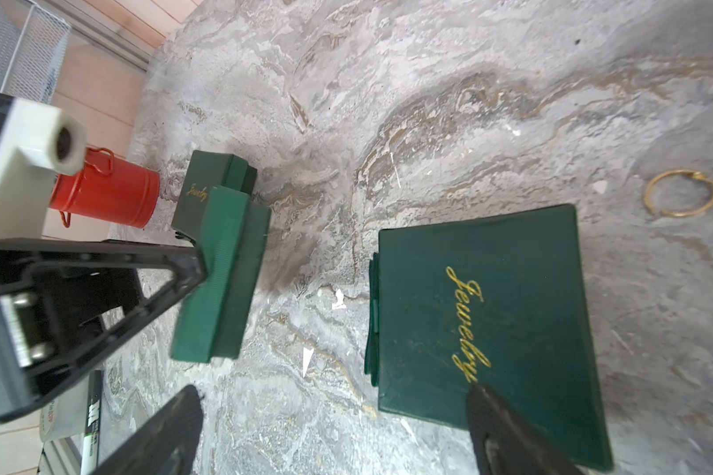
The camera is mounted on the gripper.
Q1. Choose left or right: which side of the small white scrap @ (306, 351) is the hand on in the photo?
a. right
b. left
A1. a

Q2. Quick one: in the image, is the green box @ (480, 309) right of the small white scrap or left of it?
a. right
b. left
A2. a

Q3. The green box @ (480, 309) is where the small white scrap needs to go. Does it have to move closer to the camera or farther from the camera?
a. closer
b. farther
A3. a

